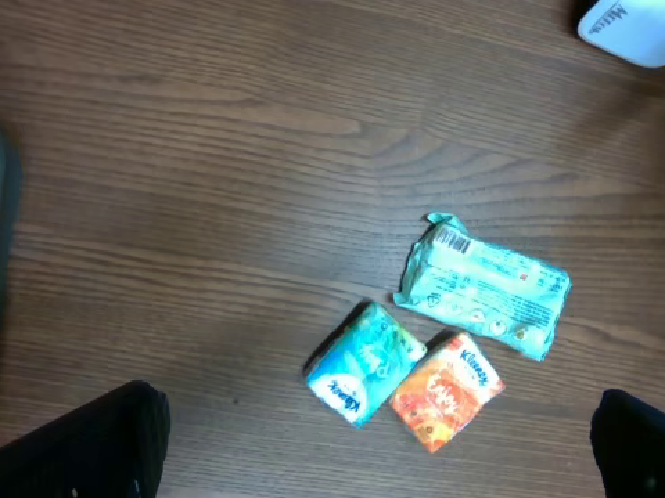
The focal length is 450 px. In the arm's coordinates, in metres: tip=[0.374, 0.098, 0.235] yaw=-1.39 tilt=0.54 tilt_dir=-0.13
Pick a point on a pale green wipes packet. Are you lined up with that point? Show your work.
Pale green wipes packet: at (477, 285)
Where the gripper would land: (314, 312)
Gap right in the image ~ 0.116 m
Gap up in the image ~ 0.021 m
Image right, in the arm's axes = (cos(yaw), sin(yaw)) = (cos(-1.39), sin(-1.39)) = (0.180, -0.984)
Image up, in the arm's axes = (-sin(yaw), cos(yaw)) = (0.984, 0.180)
Move = gap right * image right + gap up * image up = 0.116 * (0.180, -0.984) + 0.021 * (0.984, 0.180) = (0.042, -0.110) m
Target = tip + move = (0.374, 0.098) + (0.042, -0.110) = (0.416, -0.012) m
Length of the move = sqrt(0.042**2 + (-0.110)**2) = 0.118 m
Lined up (within 0.02 m)? 0.118 >= 0.02, so no
